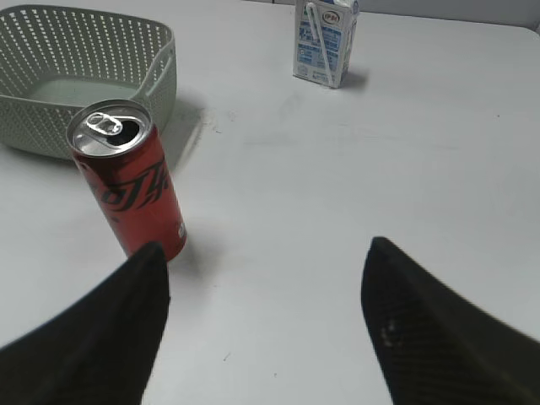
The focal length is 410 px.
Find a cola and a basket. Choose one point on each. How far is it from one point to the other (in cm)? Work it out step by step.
Cola: pixel (131, 190), depth ~ 28.2 cm
Basket: pixel (42, 125), depth ~ 38.8 cm
Gap across the image ~ 13.2 cm
Depth gap = 38.8 - 28.2 = 10.6 cm
Straight-line distance = sqrt(gap across the image**2 + depth gap**2) = sqrt(13.2**2 + 10.6**2) = 16.9 cm
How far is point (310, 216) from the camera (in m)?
0.405
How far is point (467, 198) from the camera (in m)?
0.419
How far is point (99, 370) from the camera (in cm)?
7.3
